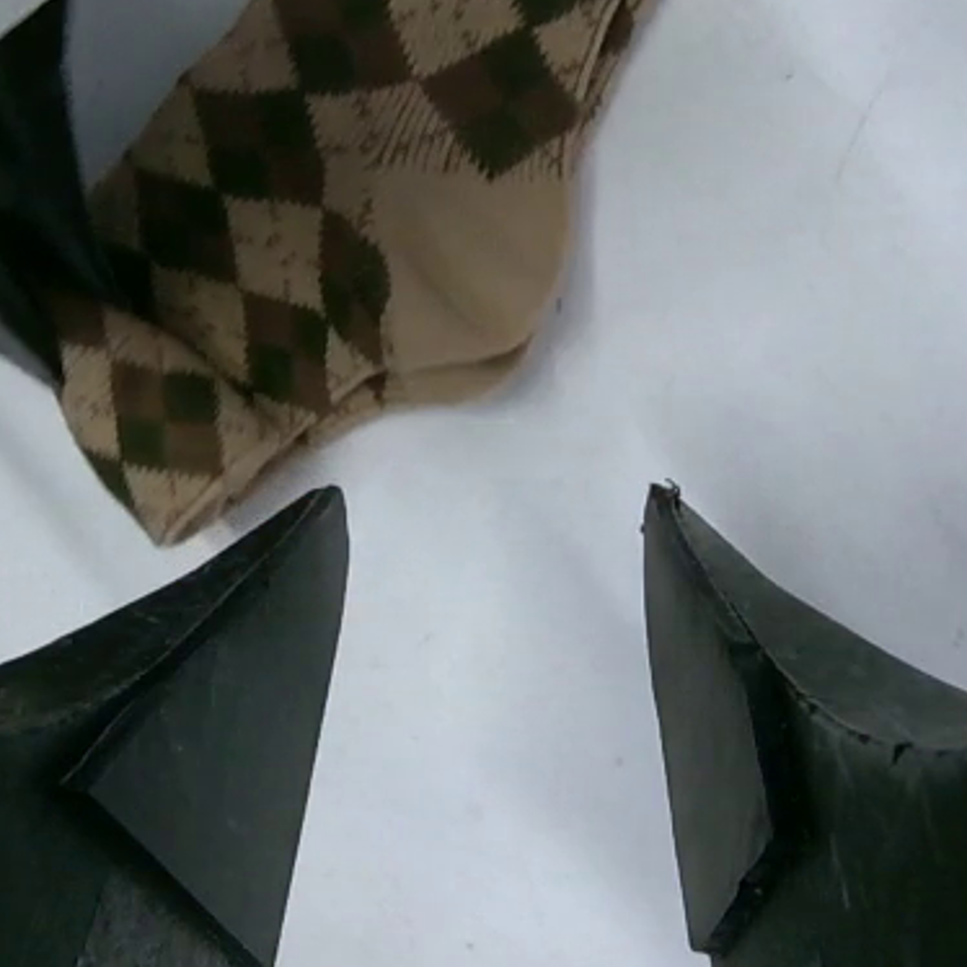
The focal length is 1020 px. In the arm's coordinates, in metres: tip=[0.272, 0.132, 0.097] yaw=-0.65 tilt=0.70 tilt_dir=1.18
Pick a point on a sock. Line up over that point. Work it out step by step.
Sock: at (381, 115)
Spot straight below the gripper: (591, 395)
Error right in the picture: about -0.046 m
Error up in the picture: about 0.062 m
Picture right, in the arm's axes = (cos(yaw), sin(yaw)) = (cos(-0.65), sin(-0.65)) = (0.796, -0.605)
Picture up, in the arm's axes = (-sin(yaw), cos(yaw)) = (0.605, 0.796)
Move = error right * picture right + error up * picture up = -0.046 * (0.796, -0.605) + 0.062 * (0.605, 0.796) = (0.001, 0.077) m
Goal = tip + move = (0.272, 0.132) + (0.001, 0.077) = (0.273, 0.209) m
Length of the move = sqrt(0.001^2 + 0.077^2) = 0.077 m
Lined up already (within 0.02 m)? 0.077 >= 0.02, so no
